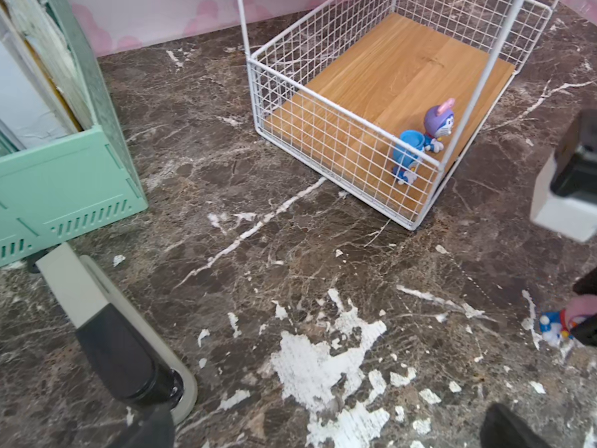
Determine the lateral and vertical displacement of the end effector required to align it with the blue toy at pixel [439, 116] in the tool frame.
right 0.111 metres, up 0.034 metres

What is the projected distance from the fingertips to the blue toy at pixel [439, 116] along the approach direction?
0.270 metres

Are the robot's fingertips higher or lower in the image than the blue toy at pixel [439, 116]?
lower

